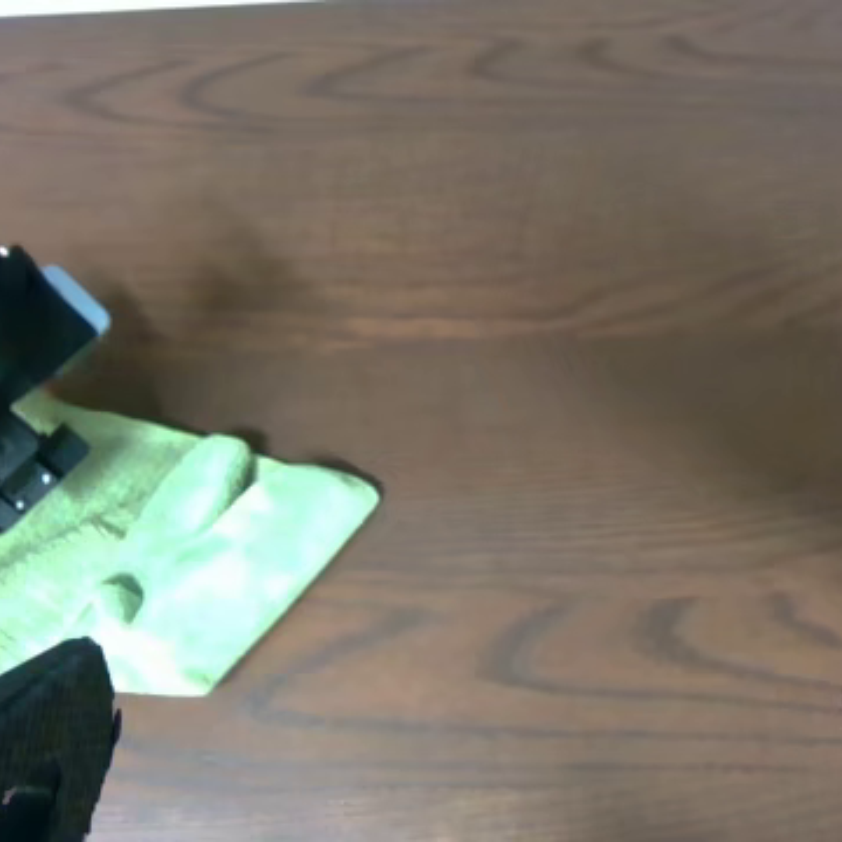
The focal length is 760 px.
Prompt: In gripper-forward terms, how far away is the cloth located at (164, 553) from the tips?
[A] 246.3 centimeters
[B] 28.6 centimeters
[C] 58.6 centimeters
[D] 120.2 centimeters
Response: B

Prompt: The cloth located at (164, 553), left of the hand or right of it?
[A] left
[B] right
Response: A

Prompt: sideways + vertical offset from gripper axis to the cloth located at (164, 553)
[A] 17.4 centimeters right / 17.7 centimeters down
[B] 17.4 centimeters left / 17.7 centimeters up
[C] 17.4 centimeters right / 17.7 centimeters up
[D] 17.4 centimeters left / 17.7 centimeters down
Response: D

